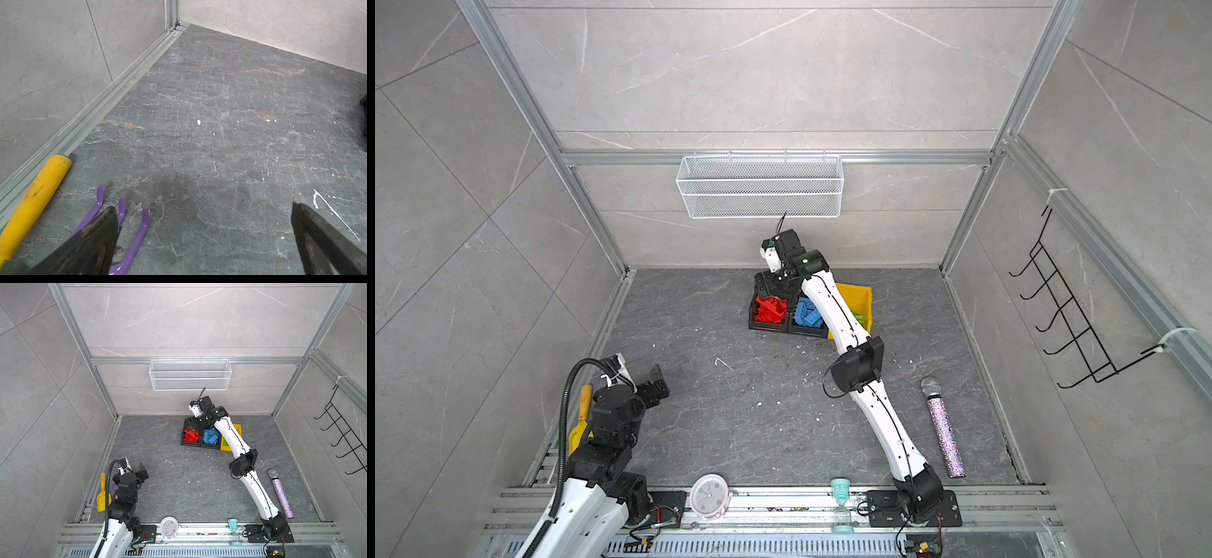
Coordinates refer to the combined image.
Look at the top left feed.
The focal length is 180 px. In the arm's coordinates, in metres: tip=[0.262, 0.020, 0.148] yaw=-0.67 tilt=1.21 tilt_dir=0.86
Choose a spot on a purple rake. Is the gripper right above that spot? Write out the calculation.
Purple rake: pixel (137, 242)
Going straight down, the gripper lands at: (193, 258)
Error right in the image ≈ -0.062 m
Error up in the image ≈ 0.012 m
Image right, in the arm's axes = (cos(yaw), sin(yaw)) = (cos(-0.67), sin(-0.67)) = (0.784, -0.621)
Image up, in the arm's axes = (-sin(yaw), cos(yaw)) = (0.621, 0.784)
Move = error right × image right + error up × image up = -0.062 × (0.784, -0.621) + 0.012 × (0.621, 0.784) = (-0.041, 0.048) m
New position = tip + move = (0.262, 0.020) + (-0.041, 0.048) = (0.221, 0.068) m
Distance to move = √((-0.041)² + 0.048²) = 0.063 m
Lined up (within 0.02 m)? 0.063 ≥ 0.02, so no
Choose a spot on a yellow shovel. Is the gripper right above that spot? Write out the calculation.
Yellow shovel: pixel (32, 200)
Going straight down, the gripper lands at: (193, 258)
Error right in the image ≈ -0.173 m
Error up in the image ≈ 0.041 m
Image right, in the arm's axes = (cos(yaw), sin(yaw)) = (cos(-0.67), sin(-0.67)) = (0.784, -0.621)
Image up, in the arm's axes = (-sin(yaw), cos(yaw)) = (0.621, 0.784)
Move = error right × image right + error up × image up = -0.173 × (0.784, -0.621) + 0.041 × (0.621, 0.784) = (-0.110, 0.140) m
New position = tip + move = (0.262, 0.020) + (-0.110, 0.140) = (0.152, 0.160) m
Distance to move = √((-0.110)² + 0.140²) = 0.178 m
Lined up (within 0.02 m)? 0.178 ≥ 0.02, so no
